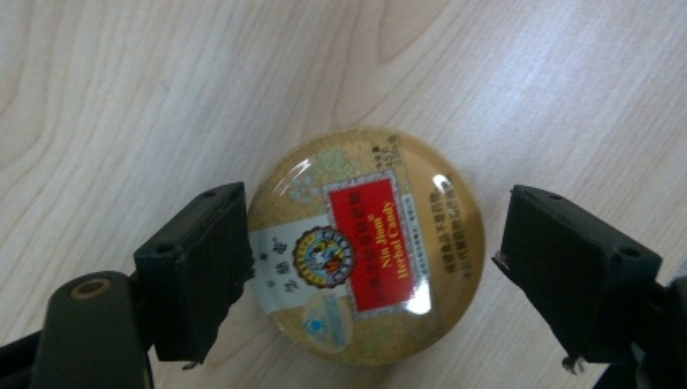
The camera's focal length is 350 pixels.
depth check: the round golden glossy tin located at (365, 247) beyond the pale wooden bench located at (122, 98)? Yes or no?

No.

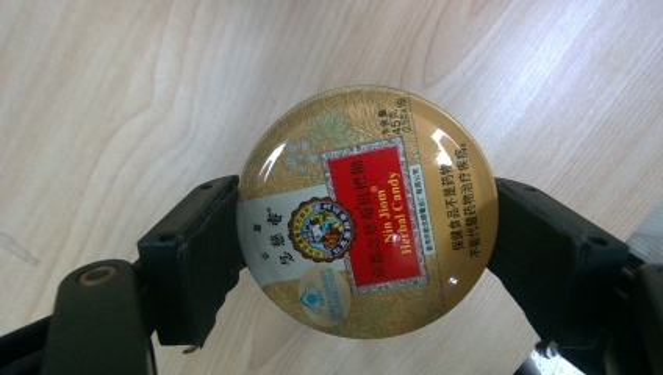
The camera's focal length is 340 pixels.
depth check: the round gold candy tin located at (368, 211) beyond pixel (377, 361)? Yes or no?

No.

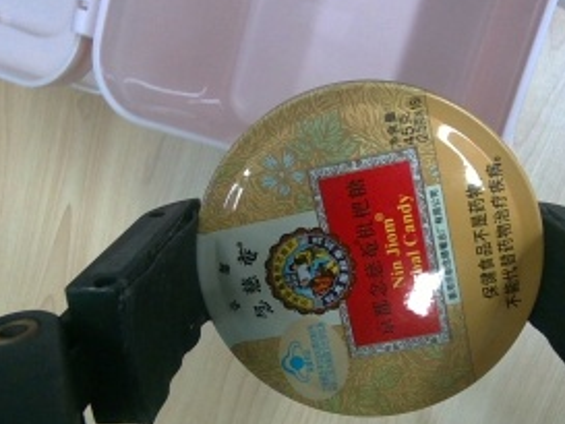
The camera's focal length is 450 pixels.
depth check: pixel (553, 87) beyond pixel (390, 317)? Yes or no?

Yes.

